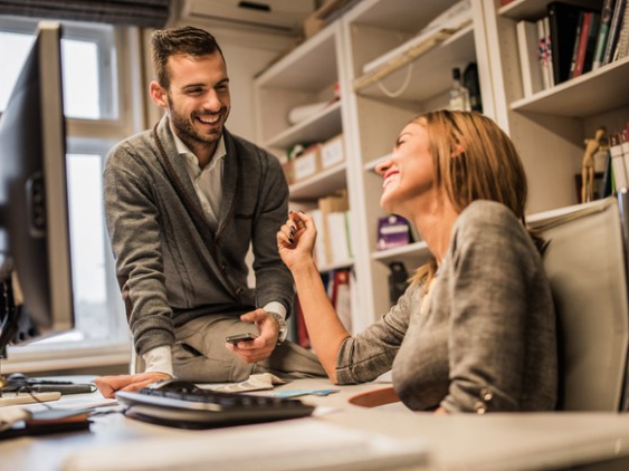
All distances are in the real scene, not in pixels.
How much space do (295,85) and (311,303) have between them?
265cm

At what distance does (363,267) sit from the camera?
306 cm

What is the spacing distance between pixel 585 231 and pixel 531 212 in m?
1.50

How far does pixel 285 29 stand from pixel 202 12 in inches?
21.5

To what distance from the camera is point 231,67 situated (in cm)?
381

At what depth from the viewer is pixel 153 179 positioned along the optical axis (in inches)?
67.6

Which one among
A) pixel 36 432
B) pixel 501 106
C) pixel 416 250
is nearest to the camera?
pixel 36 432

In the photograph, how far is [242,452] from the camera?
46 cm

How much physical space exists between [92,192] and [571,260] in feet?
10.6

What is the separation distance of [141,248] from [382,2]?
1839mm

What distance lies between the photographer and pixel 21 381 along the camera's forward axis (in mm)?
1909

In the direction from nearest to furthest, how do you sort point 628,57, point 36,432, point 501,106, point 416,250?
point 36,432
point 628,57
point 501,106
point 416,250

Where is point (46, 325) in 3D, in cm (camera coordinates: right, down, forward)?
(-31, 11, 83)

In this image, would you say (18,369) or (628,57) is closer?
(628,57)

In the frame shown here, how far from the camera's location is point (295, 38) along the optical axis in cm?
402

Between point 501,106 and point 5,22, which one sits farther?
point 5,22

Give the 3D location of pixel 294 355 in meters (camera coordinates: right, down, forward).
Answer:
(-0.04, 0.27, 1.56)

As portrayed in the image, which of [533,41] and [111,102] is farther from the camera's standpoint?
[111,102]

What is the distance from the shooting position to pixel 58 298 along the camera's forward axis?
0.81 metres

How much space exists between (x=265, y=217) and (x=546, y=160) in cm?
110

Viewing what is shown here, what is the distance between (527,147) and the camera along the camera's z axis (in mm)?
2391

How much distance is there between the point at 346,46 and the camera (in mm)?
3159

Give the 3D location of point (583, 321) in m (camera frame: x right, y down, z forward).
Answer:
(0.34, 0.11, 0.89)
